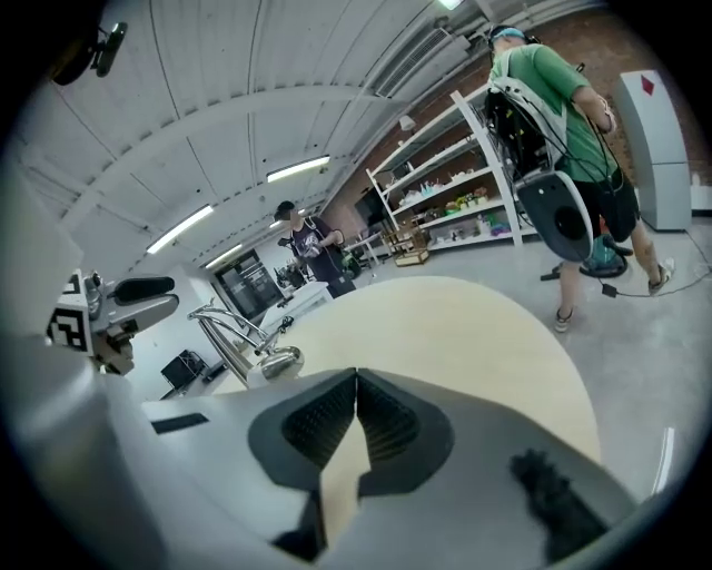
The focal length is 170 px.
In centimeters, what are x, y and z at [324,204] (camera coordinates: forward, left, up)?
(601.4, 134.3, 321.8)

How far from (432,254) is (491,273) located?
1595mm

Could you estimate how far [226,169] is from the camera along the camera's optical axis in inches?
73.70

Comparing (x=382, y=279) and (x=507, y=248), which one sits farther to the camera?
(x=382, y=279)

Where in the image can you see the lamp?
(236,333)

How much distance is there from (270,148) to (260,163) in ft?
1.181

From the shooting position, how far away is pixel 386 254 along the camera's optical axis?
4.767m

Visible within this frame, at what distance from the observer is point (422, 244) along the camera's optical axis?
3.013m

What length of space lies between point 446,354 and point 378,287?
43.7cm

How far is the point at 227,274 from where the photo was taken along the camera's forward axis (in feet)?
14.797

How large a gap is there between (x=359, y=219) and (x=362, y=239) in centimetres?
65.6

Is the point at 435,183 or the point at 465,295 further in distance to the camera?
the point at 435,183

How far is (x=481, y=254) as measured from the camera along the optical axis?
2.051 meters

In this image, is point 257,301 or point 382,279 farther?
point 257,301

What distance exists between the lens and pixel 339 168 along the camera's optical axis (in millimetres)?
4190

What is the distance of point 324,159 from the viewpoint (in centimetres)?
268.1

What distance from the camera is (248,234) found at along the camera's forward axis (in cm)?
448.4

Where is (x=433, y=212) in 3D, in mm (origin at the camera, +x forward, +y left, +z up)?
(2563, -1259, 1278)
